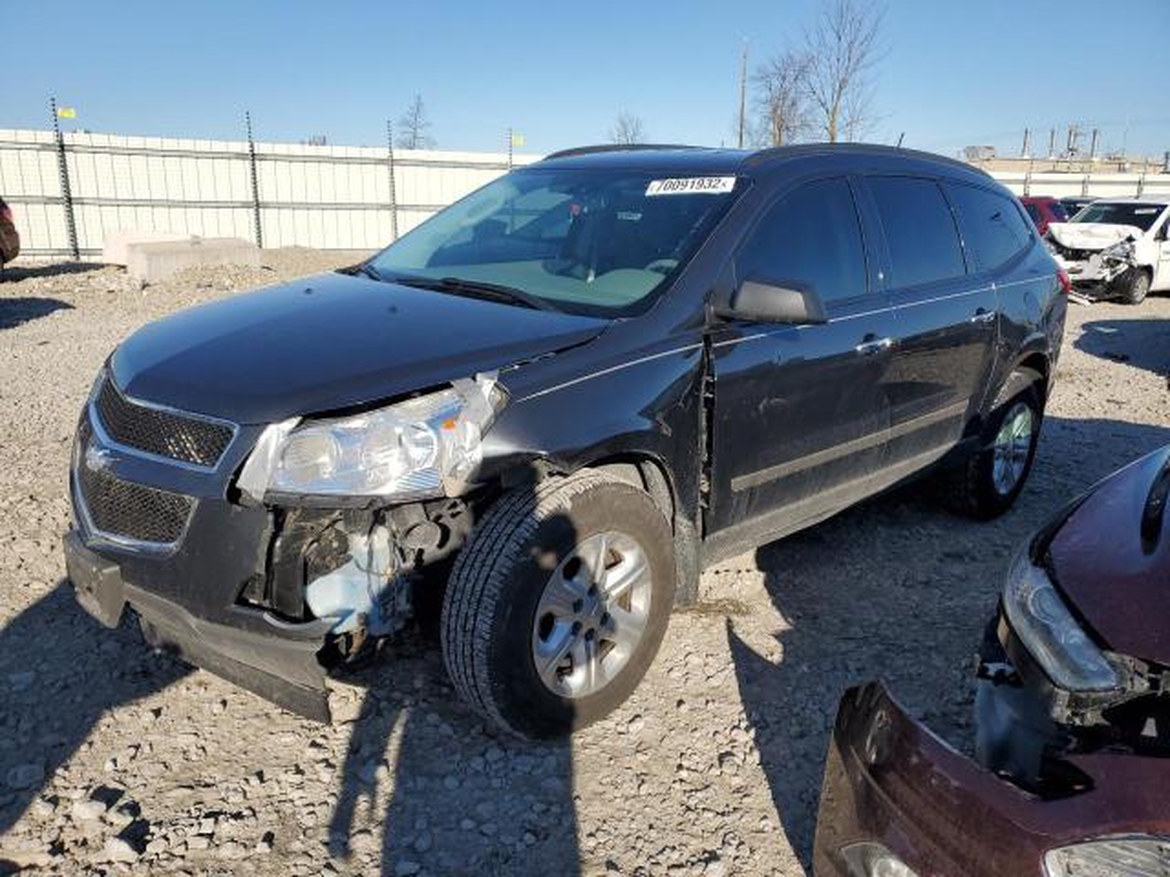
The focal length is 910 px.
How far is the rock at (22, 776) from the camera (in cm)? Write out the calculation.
Edge pixels: (5, 780), (44, 773)
Real size ≈ 11.8 cm
Size in pixels = √((44 − 5)² + (780 − 773)²) = 40 px
Distance = focal length × real size ÷ size in pixels = 910 × 11.8 ÷ 40 = 268.4 cm
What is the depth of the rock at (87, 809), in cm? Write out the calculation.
Edge pixels: (70, 809), (108, 809)
Real size ≈ 10.2 cm
Size in pixels = 108 − 70 = 38 px
Distance = focal length × real size ÷ size in pixels = 910 × 10.2 ÷ 38 = 244.3 cm
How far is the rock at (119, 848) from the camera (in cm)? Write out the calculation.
Edge pixels: (104, 854), (139, 854)
Real size ≈ 9.1 cm
Size in pixels = 139 − 104 = 35 px
Distance = focal length × real size ÷ size in pixels = 910 × 9.1 ÷ 35 = 236.6 cm
